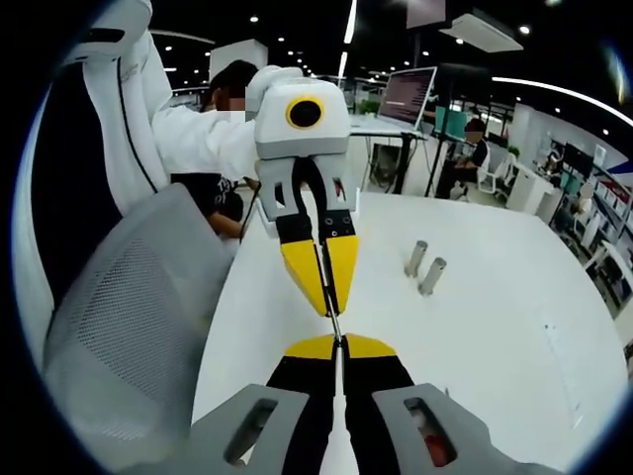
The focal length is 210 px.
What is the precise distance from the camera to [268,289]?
296 mm

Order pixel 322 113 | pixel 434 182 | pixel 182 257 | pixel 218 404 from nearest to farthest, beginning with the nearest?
pixel 322 113 → pixel 218 404 → pixel 182 257 → pixel 434 182

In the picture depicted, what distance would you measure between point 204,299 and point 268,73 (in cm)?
29.7

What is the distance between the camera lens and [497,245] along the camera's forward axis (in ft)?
1.35

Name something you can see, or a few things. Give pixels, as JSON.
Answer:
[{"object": "mesh chair", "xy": [130, 308]}, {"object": "cotter pin", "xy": [335, 325]}]

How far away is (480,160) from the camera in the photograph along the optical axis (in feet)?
5.58

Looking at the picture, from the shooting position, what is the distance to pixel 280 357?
216 mm

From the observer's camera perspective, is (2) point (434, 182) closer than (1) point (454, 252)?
No

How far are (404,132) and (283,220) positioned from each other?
1.868ft

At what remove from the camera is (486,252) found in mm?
387

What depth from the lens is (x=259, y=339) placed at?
0.760 feet

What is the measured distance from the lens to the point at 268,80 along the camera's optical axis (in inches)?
4.92

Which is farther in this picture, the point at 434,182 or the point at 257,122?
the point at 434,182

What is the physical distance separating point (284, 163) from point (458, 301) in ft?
1.05

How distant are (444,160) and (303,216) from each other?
226.5cm

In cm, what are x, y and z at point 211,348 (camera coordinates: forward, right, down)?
(21.0, -14.9, 13.4)

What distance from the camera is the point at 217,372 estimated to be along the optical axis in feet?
0.61

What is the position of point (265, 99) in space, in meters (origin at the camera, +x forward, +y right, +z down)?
(0.117, -0.044, -0.100)
